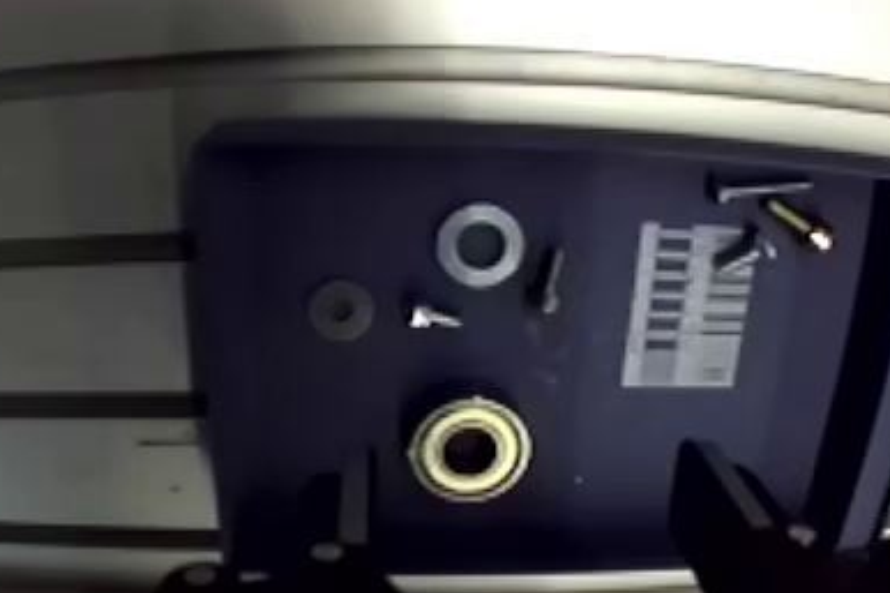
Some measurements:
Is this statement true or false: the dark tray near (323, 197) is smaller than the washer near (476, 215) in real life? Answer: false
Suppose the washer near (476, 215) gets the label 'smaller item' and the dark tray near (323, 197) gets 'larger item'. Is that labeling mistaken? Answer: no
